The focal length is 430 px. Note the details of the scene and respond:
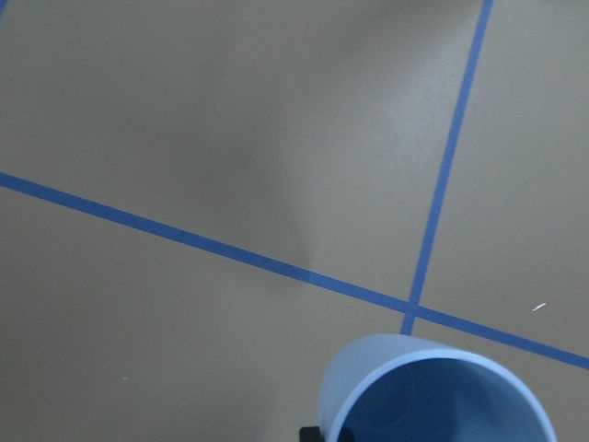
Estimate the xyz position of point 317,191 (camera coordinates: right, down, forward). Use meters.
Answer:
(0.019, -0.028, 0.365)

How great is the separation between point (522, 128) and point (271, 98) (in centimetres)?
24.1

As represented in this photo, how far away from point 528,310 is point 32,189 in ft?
1.410

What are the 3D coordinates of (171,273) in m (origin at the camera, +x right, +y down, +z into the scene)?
(-0.097, 0.039, 0.337)

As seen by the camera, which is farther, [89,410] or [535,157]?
[535,157]

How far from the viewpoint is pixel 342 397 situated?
0.180 m

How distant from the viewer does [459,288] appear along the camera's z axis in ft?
1.241

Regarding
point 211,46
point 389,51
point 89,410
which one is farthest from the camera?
point 389,51

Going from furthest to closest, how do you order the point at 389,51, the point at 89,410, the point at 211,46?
the point at 389,51 > the point at 211,46 > the point at 89,410

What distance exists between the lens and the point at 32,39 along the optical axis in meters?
0.337

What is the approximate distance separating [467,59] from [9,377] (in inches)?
18.35

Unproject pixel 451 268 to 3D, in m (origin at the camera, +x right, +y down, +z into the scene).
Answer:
(0.138, 0.040, 0.379)

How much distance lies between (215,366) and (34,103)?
0.249 metres

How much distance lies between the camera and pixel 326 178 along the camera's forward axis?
36.7 cm

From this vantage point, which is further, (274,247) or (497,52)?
(497,52)

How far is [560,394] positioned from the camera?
1.261ft

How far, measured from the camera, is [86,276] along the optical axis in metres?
0.326

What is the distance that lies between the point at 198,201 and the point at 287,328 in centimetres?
12.6

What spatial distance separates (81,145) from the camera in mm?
335

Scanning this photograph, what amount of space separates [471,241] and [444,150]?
0.086 meters

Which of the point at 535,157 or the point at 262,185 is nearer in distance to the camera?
the point at 262,185

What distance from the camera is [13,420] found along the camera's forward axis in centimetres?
30.7

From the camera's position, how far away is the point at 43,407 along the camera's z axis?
31.1 cm
